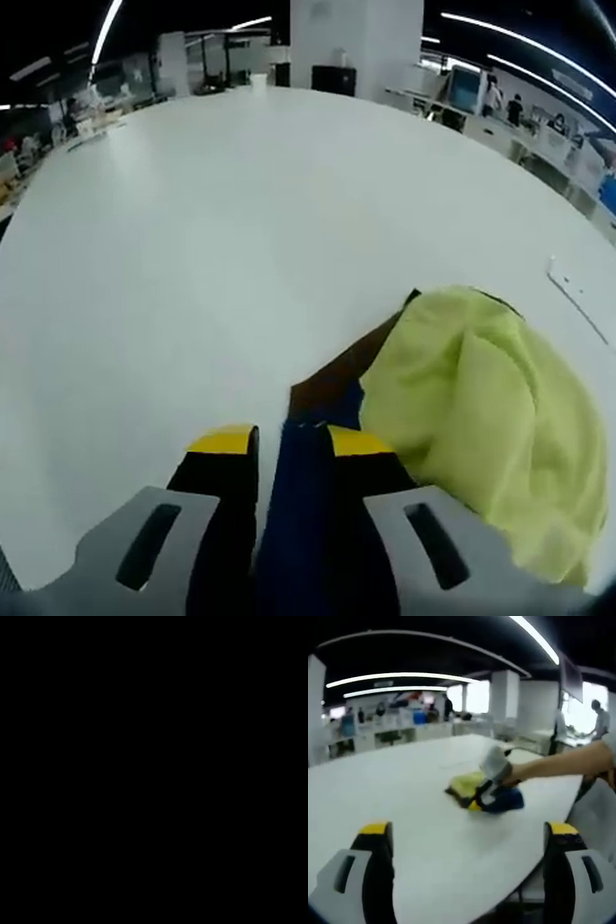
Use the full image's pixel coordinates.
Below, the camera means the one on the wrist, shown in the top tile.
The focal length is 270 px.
Query: need distance the point at (252, 402) to the white table at (208, 231)
Roughly is fine. Write numbers in words.
Result: sixteen centimetres
Query: Which is nearer in depth, the white table at (208, 231) or the point at (220, 392)?
Result: the point at (220, 392)
Query: Camera-to-point at (433, 164) range? Roughly is fine. Write numbers in words.
Result: thirty-nine centimetres
Query: Check whether the point at (252, 402) lies at a greater depth than the point at (276, 541).
Result: yes
